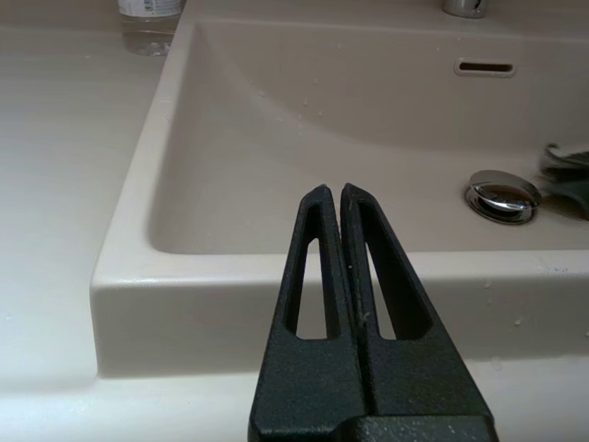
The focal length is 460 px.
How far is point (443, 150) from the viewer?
511 mm

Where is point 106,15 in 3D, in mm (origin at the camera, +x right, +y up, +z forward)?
(-215, 234, 522)

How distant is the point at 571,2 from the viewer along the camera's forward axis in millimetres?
570

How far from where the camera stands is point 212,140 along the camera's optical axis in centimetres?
35.6

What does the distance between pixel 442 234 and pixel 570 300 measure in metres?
0.191

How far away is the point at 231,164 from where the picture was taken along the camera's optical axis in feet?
1.195

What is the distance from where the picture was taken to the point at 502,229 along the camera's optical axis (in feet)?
1.367

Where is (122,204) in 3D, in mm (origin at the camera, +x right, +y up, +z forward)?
(-76, 7, 202)

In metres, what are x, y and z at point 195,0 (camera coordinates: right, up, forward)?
(-0.107, 0.237, 0.493)

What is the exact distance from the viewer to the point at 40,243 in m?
0.269

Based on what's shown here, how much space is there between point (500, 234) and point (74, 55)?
1.483ft

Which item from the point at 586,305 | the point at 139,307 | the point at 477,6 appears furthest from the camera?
the point at 477,6

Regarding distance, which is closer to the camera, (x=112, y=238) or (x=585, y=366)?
(x=112, y=238)

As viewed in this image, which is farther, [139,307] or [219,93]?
[219,93]

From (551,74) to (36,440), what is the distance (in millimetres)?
549

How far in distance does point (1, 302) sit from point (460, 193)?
0.393 meters

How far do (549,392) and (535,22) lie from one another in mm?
471

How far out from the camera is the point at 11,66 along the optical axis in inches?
17.45

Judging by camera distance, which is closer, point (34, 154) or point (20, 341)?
point (20, 341)

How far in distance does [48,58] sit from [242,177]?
264 millimetres

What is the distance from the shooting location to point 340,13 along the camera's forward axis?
48.9 cm

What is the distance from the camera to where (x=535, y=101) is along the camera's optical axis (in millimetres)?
503

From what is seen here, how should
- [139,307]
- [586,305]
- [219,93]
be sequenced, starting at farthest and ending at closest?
1. [219,93]
2. [586,305]
3. [139,307]
